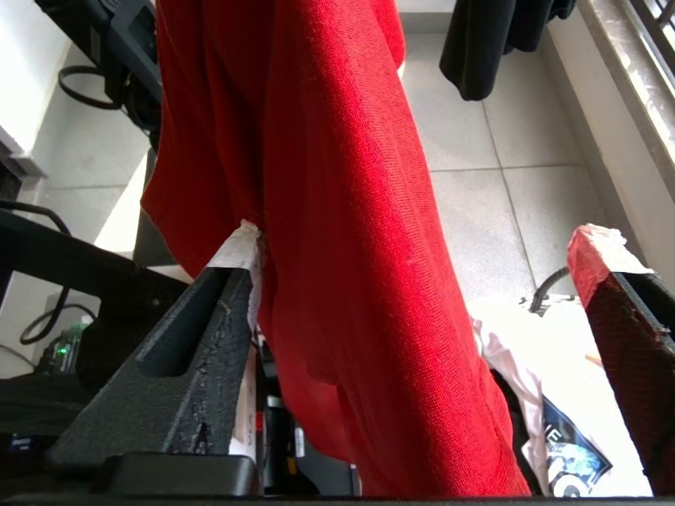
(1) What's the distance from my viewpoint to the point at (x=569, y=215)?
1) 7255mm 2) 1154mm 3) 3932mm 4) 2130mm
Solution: 2
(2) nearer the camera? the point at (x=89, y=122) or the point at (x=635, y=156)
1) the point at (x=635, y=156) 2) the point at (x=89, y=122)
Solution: 1
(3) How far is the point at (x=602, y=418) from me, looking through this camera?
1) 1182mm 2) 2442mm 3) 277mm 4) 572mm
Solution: 4
